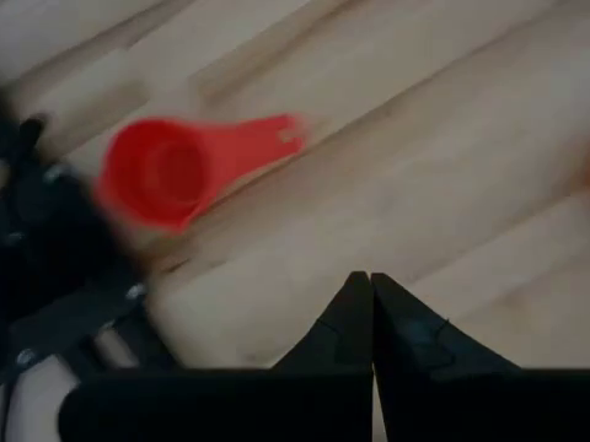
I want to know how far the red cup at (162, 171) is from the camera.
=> 320 mm.
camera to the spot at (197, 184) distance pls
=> 319 mm.
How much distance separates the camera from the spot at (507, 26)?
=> 285 mm.
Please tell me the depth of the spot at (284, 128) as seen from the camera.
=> 283 mm.
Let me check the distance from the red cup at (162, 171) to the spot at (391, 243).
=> 189 mm.
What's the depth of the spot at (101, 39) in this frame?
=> 322 mm.
